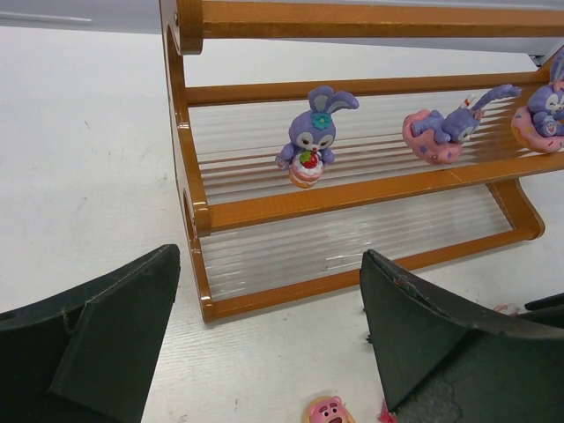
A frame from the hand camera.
- The point at [419, 33] or the point at [441, 383]: which one is farther away from the camera?
A. the point at [441, 383]
B. the point at [419, 33]
- B. the point at [419, 33]
- For the log: distance between the point at [494, 263] and the point at [262, 403]?
A. 1250 mm
B. 373 mm
C. 683 mm
D. 2287 mm
- B. 373 mm
- Is the point at [481, 252] in front of the point at [204, 93], as seen from the camera?
A. No
B. Yes
- A. No
- Tell me the distance from the viewpoint to the point at [262, 403].
A. 555 mm
B. 220 mm
C. 139 mm
D. 350 mm
- D. 350 mm
